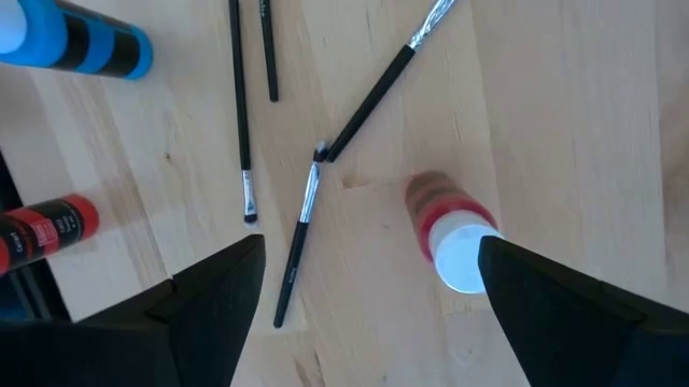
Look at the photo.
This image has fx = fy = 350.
Of the white-capped red bottle at (459, 241) or the blue bottle at (64, 38), which would a right-moving sweep hit last?
=> the white-capped red bottle
If x runs from the photo's left edge rightward, is the white-capped red bottle at (459, 241)'s x minus the blue bottle at (64, 38)'s x negative?
=> no
